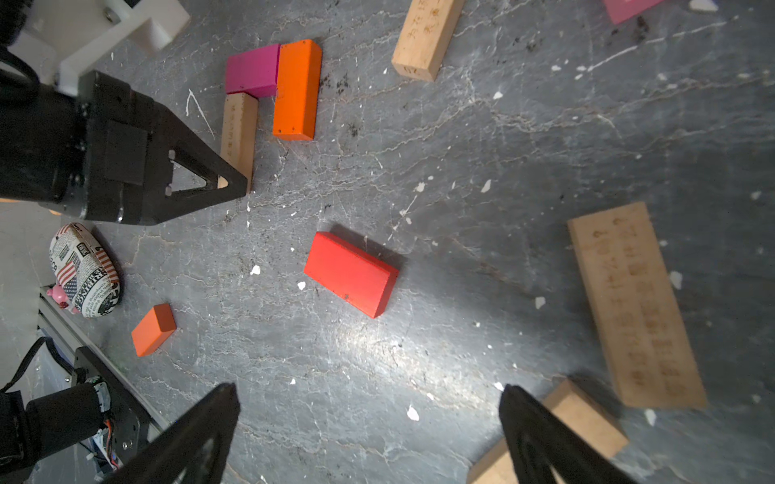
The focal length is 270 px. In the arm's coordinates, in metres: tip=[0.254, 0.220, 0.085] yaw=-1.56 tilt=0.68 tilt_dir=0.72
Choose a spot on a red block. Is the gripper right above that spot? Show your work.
Red block: pixel (351, 273)
Going straight down, the gripper lands at: (434, 337)
Offset right in the picture ~ -0.049 m
Offset up in the picture ~ 0.035 m
Picture right, in the arm's axes = (cos(yaw), sin(yaw)) = (cos(-1.56), sin(-1.56)) = (0.011, -1.000)
Picture up, in the arm's axes = (-sin(yaw), cos(yaw)) = (1.000, 0.011)
Move = offset right * picture right + offset up * picture up = -0.049 * (0.011, -1.000) + 0.035 * (1.000, 0.011) = (0.034, 0.049) m
Goal = tip + move = (0.254, 0.220) + (0.034, 0.049) = (0.288, 0.269) m
Length of the move = sqrt(0.034**2 + 0.049**2) = 0.060 m
Lined up (within 0.02 m)? 0.060 >= 0.02, so no
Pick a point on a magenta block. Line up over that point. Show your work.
Magenta block: pixel (251, 67)
Going straight down, the gripper lands at: (434, 337)
Offset right in the picture ~ -0.137 m
Offset up in the picture ~ 0.180 m
Picture right, in the arm's axes = (cos(yaw), sin(yaw)) = (cos(-1.56), sin(-1.56)) = (0.011, -1.000)
Picture up, in the arm's axes = (-sin(yaw), cos(yaw)) = (1.000, 0.011)
Move = offset right * picture right + offset up * picture up = -0.137 * (0.011, -1.000) + 0.180 * (1.000, 0.011) = (0.178, 0.139) m
Goal = tip + move = (0.254, 0.220) + (0.178, 0.139) = (0.432, 0.359) m
Length of the move = sqrt(0.178**2 + 0.139**2) = 0.226 m
Lined up before moving (within 0.02 m)? 0.226 >= 0.02, so no
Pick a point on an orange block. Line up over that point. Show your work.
Orange block: pixel (294, 105)
Going straight down, the gripper lands at: (434, 337)
Offset right in the picture ~ -0.093 m
Offset up in the picture ~ 0.144 m
Picture right, in the arm's axes = (cos(yaw), sin(yaw)) = (cos(-1.56), sin(-1.56)) = (0.011, -1.000)
Picture up, in the arm's axes = (-sin(yaw), cos(yaw)) = (1.000, 0.011)
Move = offset right * picture right + offset up * picture up = -0.093 * (0.011, -1.000) + 0.144 * (1.000, 0.011) = (0.143, 0.095) m
Goal = tip + move = (0.254, 0.220) + (0.143, 0.095) = (0.397, 0.315) m
Length of the move = sqrt(0.143**2 + 0.095**2) = 0.172 m
Lined up before moving (within 0.02 m)? 0.172 >= 0.02, so no
